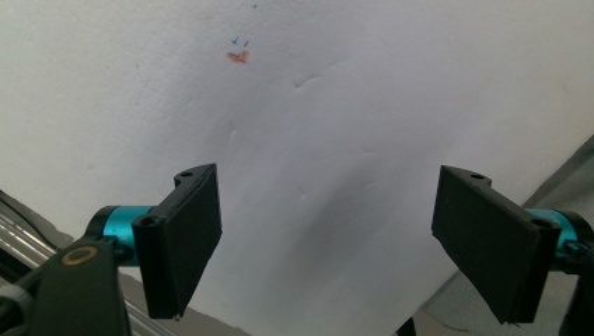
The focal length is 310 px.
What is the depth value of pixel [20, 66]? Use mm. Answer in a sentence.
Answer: That's 147 millimeters.
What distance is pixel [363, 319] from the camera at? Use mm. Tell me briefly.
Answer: About 158 millimeters.
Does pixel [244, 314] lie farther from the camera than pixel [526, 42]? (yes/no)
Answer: Yes
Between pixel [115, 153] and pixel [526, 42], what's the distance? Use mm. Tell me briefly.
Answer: approx 191 millimeters
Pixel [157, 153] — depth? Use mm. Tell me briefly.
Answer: Maybe 150 millimeters.
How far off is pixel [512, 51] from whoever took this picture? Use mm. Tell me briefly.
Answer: About 123 millimeters.
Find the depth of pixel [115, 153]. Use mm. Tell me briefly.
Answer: 152 millimeters from the camera.
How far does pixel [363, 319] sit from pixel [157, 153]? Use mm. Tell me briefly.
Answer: Estimated: 135 millimeters.
